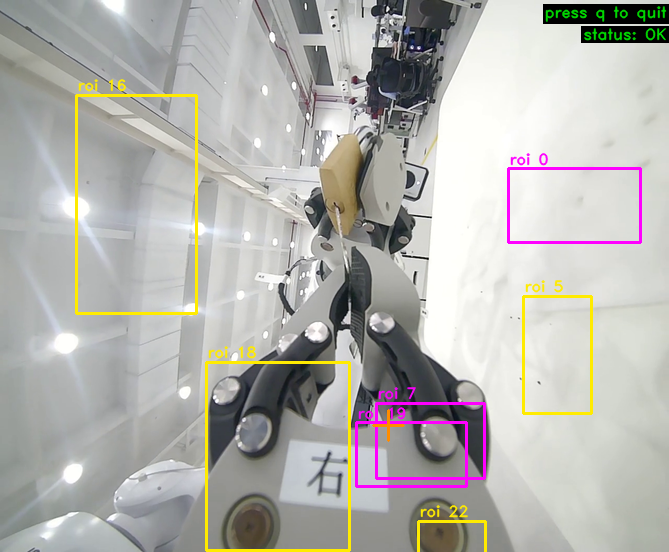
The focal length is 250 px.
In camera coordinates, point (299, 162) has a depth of 6.32 m.
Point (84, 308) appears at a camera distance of 2.69 m.
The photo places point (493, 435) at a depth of 0.27 m.
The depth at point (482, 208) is 0.34 m.
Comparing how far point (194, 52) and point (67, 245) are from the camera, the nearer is point (67, 245).
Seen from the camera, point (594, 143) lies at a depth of 0.16 m.
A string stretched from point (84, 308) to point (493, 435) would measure 3.91 m.
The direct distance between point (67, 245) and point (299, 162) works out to 4.94 m.
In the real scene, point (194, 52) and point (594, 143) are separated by 4.96 m, point to point.
